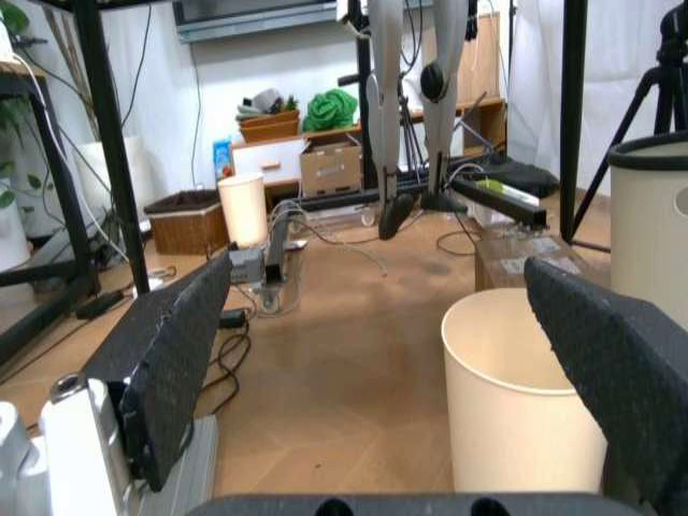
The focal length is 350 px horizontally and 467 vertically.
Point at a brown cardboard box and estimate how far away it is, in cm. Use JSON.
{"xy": [330, 167], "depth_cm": 206.2}
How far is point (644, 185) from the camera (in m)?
0.377
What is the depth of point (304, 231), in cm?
194.5
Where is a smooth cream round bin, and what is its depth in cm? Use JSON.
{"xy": [524, 430], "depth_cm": 40.7}
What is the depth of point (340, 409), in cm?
81.4
